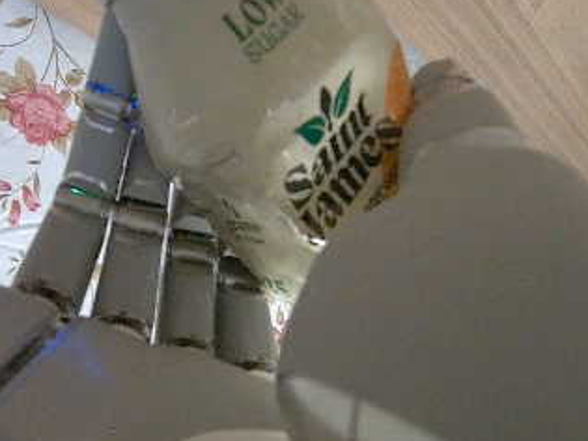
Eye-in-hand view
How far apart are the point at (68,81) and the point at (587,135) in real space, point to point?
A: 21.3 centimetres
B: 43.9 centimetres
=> B
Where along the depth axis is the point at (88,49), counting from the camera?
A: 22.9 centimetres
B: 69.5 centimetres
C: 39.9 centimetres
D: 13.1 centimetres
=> C
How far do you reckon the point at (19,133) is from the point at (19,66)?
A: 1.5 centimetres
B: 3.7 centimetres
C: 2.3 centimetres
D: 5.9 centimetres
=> D
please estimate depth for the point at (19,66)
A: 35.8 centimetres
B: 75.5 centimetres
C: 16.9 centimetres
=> A
